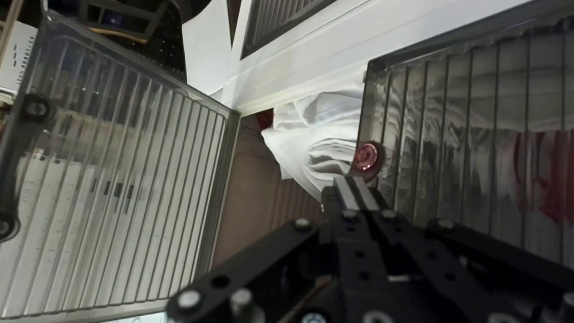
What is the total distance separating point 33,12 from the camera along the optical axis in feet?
5.603

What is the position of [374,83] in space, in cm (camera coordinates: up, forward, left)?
(4.7, 20.3, -5.3)

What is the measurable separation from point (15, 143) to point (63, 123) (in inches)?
1.21

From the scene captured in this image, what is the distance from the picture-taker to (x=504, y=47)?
6.15 inches

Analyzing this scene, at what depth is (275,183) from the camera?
1.445 ft

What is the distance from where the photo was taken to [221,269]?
9.6cm

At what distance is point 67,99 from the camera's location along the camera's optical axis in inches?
9.05

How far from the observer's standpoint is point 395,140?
0.609ft

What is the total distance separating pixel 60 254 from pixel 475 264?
0.821ft

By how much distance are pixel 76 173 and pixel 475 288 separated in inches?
9.86

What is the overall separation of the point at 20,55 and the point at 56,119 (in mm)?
1875

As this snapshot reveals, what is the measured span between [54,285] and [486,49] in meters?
0.297

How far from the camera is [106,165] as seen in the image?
0.839ft

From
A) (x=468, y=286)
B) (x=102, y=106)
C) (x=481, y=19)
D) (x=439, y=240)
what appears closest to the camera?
(x=468, y=286)

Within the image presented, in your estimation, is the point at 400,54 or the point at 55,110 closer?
the point at 400,54

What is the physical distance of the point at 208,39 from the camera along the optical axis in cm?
117.4

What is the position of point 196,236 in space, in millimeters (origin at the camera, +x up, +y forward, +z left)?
(-77, 338, 92)

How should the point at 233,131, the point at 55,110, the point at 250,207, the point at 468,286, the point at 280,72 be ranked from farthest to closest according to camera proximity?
1. the point at 250,207
2. the point at 233,131
3. the point at 280,72
4. the point at 55,110
5. the point at 468,286

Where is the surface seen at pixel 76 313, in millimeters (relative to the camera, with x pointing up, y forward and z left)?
(-110, 239, 151)

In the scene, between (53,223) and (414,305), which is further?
(53,223)

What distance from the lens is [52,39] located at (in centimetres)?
22.1

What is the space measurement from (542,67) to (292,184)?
1.100 feet

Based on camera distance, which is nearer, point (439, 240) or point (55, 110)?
point (439, 240)
